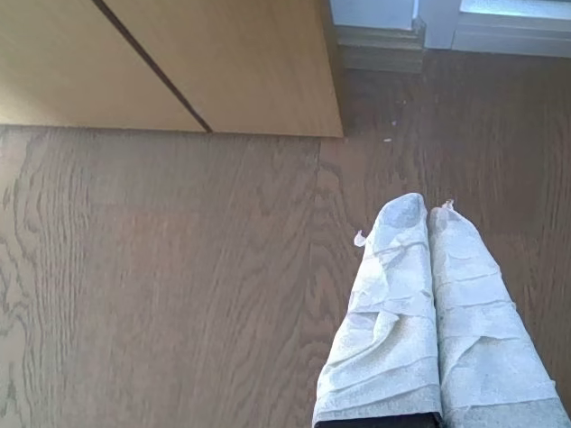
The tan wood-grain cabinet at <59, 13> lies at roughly 472 millimetres from the camera.
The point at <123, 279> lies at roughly 709 millimetres from the camera.
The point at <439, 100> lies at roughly 701 millimetres from the camera.
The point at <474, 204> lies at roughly 671 millimetres from the camera.
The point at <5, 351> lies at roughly 717 millimetres from the camera.
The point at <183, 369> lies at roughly 680 millimetres from the camera.
